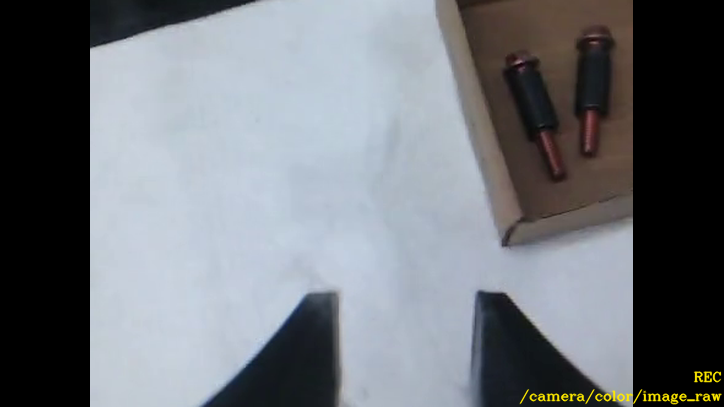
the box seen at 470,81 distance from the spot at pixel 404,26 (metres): 0.078
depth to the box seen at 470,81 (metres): 0.295
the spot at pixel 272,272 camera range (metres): 0.327
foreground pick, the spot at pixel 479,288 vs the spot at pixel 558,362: spot at pixel 558,362
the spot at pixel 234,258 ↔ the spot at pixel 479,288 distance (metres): 0.132
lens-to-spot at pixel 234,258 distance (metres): 0.333
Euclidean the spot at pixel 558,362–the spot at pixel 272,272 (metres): 0.252
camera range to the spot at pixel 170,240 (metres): 0.341
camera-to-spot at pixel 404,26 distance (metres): 0.352
